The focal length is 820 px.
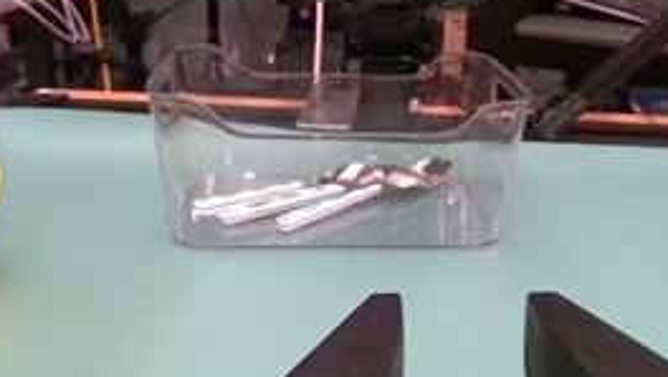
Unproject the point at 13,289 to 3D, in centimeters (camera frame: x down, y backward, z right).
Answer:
(5.9, -49.3, -18.7)

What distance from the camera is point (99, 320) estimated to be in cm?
46.3

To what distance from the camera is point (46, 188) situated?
0.64 metres

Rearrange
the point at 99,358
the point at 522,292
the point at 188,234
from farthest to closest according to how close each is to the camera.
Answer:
the point at 188,234 → the point at 522,292 → the point at 99,358

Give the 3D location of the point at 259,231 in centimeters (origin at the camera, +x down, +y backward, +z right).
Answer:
(2.9, -55.3, -4.9)

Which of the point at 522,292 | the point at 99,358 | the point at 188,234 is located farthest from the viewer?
the point at 188,234

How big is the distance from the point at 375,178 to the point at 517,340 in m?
0.15

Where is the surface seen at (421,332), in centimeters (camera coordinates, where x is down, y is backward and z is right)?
(8.1, -45.6, 5.0)

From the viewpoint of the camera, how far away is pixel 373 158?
53.6cm

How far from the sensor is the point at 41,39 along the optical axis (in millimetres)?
2275

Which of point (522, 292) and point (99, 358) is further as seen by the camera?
point (522, 292)

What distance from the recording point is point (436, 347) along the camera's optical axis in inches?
17.41

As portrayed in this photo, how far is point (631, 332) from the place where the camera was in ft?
1.50

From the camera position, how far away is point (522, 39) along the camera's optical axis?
1090 millimetres

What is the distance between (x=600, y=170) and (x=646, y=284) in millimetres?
218

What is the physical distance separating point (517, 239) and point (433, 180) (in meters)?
0.08

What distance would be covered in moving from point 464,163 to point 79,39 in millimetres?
1974

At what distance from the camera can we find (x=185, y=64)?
64.6 centimetres

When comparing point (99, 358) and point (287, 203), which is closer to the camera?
point (99, 358)

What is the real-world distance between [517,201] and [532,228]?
0.06 m

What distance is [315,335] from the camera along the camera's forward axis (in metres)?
0.45

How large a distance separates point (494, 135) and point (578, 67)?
566mm

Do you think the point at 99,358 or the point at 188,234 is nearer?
the point at 99,358
